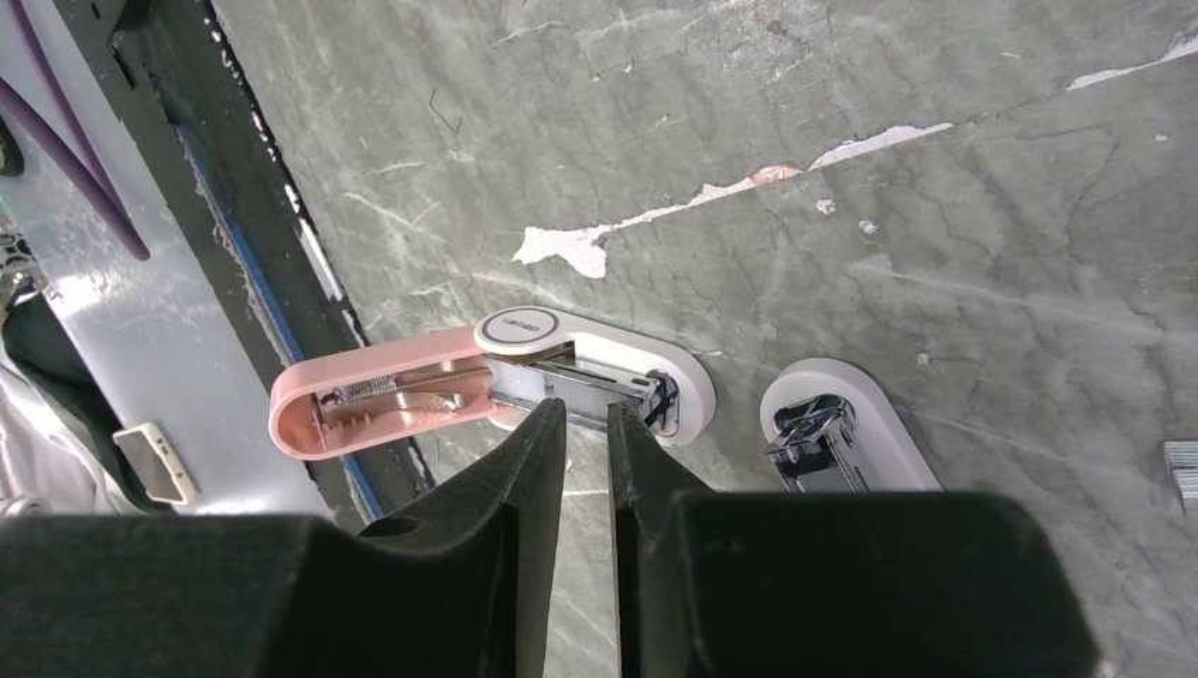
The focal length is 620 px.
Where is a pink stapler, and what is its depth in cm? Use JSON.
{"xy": [368, 396], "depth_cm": 16.0}
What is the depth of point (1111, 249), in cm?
9.7
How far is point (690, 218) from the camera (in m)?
0.140
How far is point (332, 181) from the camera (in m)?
0.220
